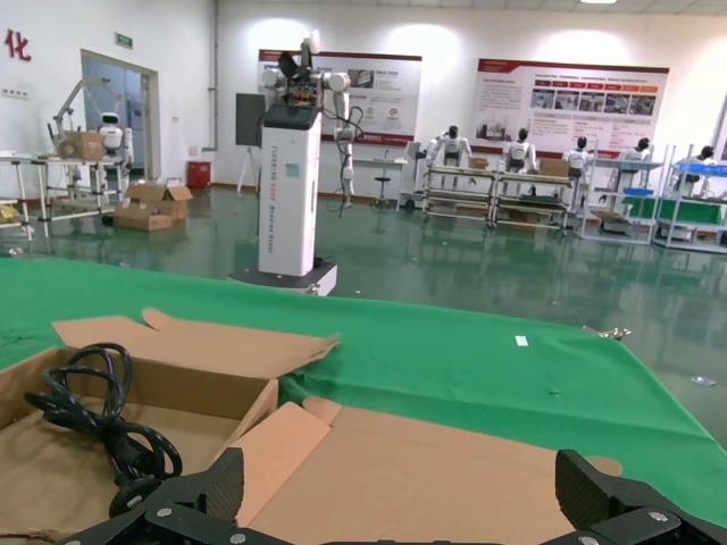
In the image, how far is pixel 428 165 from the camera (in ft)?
21.138

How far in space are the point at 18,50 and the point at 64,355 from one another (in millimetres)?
5575

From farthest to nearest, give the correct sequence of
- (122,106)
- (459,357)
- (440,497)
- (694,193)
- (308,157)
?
(122,106) → (694,193) → (308,157) → (459,357) → (440,497)

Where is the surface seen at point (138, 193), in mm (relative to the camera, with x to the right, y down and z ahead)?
(-2505, -897, 4860)

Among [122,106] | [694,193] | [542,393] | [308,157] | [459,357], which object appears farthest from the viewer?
[122,106]

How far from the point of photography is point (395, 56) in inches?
254.40

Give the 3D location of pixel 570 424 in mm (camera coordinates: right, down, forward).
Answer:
(226, 165, 488)

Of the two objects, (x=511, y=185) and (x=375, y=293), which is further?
(x=511, y=185)

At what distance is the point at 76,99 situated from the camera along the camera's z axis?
4.969 metres

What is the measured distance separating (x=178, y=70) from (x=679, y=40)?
6.904 meters

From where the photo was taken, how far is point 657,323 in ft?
10.214

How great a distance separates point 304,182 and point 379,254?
190.3cm

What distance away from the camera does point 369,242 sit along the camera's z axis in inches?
184.60

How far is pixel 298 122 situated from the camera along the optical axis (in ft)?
7.939

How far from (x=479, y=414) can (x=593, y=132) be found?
6943mm

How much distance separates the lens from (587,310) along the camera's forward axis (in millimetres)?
3272

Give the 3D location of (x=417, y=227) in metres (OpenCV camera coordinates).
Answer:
(0.639, -0.591, 5.546)

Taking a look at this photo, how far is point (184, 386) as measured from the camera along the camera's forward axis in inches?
17.87

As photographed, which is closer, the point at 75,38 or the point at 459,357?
the point at 459,357

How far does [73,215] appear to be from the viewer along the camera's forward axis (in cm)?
458.4

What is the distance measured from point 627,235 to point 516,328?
6.074 m

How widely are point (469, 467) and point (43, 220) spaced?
16.624 feet

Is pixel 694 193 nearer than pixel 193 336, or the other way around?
pixel 193 336
